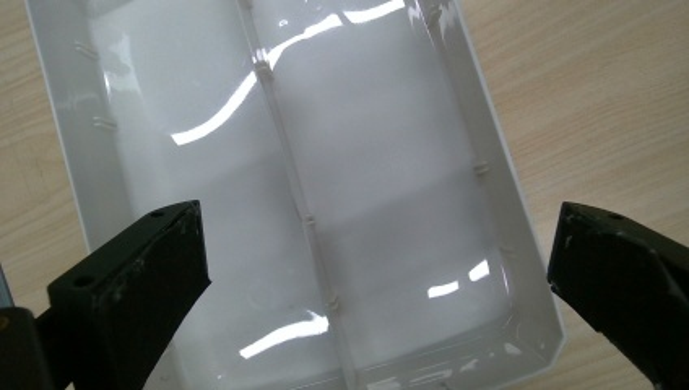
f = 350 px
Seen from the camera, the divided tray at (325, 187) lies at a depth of 16.7 centimetres.
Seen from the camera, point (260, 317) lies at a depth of 16.6 centimetres.
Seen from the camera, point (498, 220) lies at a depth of 16.1 centimetres.
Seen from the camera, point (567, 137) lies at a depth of 16.1 centimetres.
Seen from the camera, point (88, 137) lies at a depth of 17.4 centimetres.
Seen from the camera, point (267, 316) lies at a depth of 16.6 centimetres.
